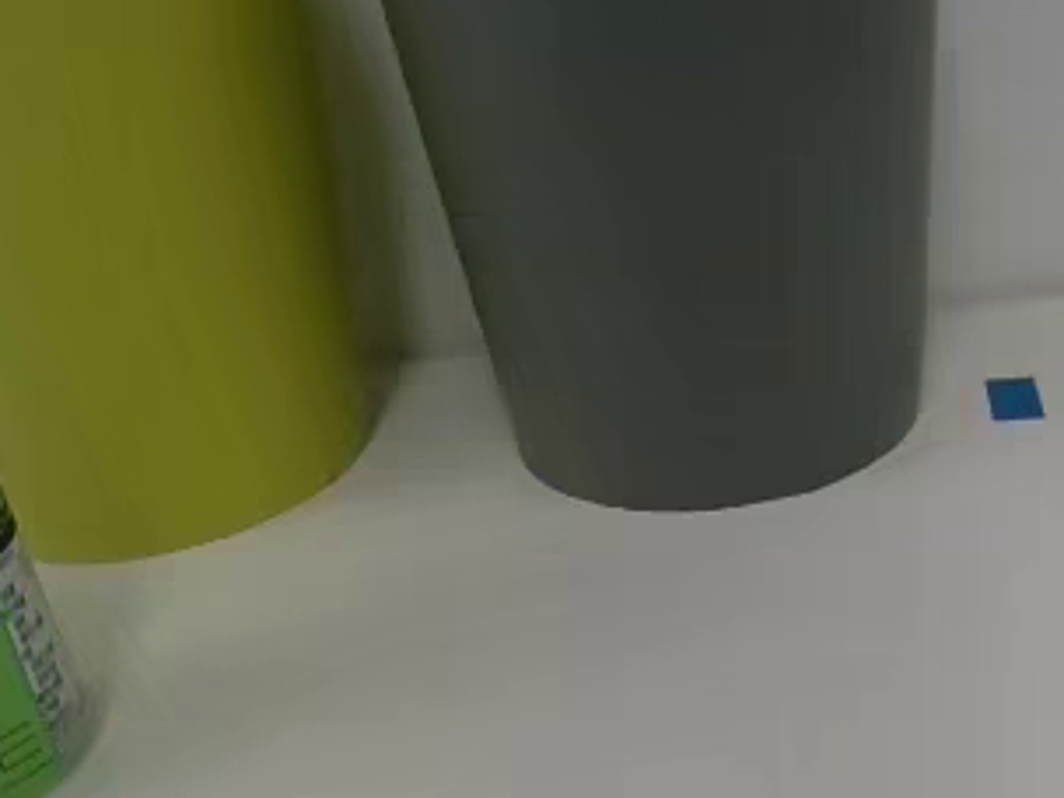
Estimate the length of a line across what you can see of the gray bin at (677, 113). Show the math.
Real size ≈ 16.3 cm
Opposite edges: (437, 179), (929, 105)
Apparent size = √((929 − 437)² + (179 − 105)²) = 498 px
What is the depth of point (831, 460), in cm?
47.9
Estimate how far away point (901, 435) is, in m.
0.503
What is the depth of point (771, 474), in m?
0.472
